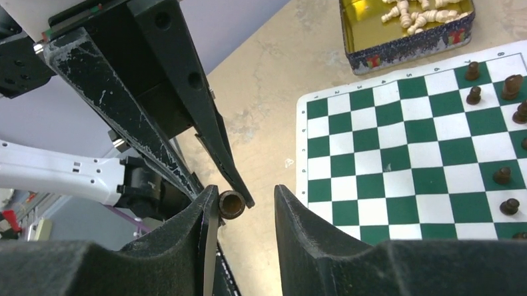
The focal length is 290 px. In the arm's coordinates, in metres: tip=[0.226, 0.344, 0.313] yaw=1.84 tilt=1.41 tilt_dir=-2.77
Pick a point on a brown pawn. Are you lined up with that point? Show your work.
Brown pawn: at (473, 99)
Where the gripper would land if lowered vertically: (362, 263)
Gap right in the picture ≈ 0.177 m
Gap up in the picture ≈ 0.192 m
Picture right, in the arm's axes = (cos(yaw), sin(yaw)) = (cos(1.84), sin(1.84)) = (-0.266, 0.964)
Picture up, in the arm's axes = (-sin(yaw), cos(yaw)) = (-0.964, -0.266)
Move = gap right × picture right + gap up × picture up = 0.177 × (-0.266, 0.964) + 0.192 × (-0.964, -0.266) = (-0.232, 0.120) m
Goal = tip + move = (0.226, 0.344) + (-0.232, 0.120) = (-0.006, 0.464) m
Distance to move = √((-0.232)² + 0.120²) = 0.261 m
Lined up (within 0.02 m)? 0.261 ≥ 0.02, so no
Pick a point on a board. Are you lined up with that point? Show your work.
Board: at (404, 149)
Where the gripper would land if lowered vertically: (362, 263)
Gap right in the picture ≈ 0.082 m
Gap up in the picture ≈ 0.147 m
Picture right, in the arm's axes = (cos(yaw), sin(yaw)) = (cos(1.84), sin(1.84)) = (-0.266, 0.964)
Picture up, in the arm's axes = (-sin(yaw), cos(yaw)) = (-0.964, -0.266)
Move = gap right × picture right + gap up × picture up = 0.082 × (-0.266, 0.964) + 0.147 × (-0.964, -0.266) = (-0.164, 0.040) m
Goal = tip + move = (0.226, 0.344) + (-0.164, 0.040) = (0.062, 0.384) m
Distance to move = √((-0.164)² + 0.040²) = 0.169 m
Lined up (within 0.02 m)? 0.169 ≥ 0.02, so no
